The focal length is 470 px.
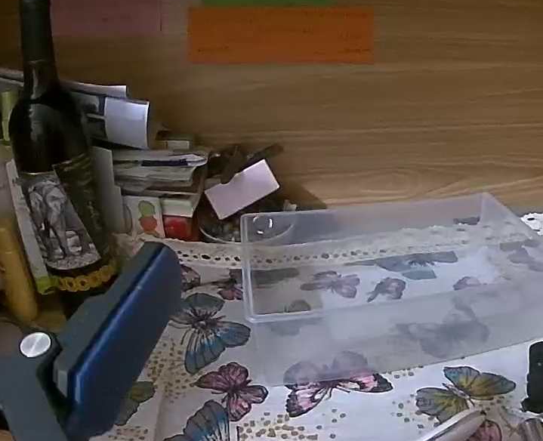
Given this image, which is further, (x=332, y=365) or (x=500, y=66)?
(x=500, y=66)

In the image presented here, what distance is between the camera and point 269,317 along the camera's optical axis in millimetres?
309

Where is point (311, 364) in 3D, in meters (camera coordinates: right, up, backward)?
(0.025, -0.107, -0.332)

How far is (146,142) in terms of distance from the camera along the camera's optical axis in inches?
16.47

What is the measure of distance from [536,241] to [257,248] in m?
0.263

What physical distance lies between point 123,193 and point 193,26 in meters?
0.195

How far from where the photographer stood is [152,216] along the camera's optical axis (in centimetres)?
44.2

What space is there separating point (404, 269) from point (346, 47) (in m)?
0.251

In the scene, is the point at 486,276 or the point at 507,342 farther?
the point at 486,276

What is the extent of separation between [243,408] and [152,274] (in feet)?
0.829

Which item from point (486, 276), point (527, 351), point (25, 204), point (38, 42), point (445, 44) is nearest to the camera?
point (38, 42)

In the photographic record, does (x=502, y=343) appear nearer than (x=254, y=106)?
Yes

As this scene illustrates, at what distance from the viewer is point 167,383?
0.349 meters

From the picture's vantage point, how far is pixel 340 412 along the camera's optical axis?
0.315 metres

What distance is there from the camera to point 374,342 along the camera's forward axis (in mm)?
326

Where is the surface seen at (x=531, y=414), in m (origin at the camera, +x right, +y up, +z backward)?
(0.174, -0.153, -0.280)

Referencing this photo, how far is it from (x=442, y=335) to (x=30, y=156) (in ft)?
1.120

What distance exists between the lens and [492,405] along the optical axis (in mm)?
297

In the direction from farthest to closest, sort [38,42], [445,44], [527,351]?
[445,44]
[527,351]
[38,42]

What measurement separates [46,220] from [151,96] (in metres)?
0.213

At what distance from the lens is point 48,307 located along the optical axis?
1.411ft

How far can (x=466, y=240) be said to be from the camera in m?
0.498

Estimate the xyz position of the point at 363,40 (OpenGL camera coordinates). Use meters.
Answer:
(0.100, 0.199, -0.480)
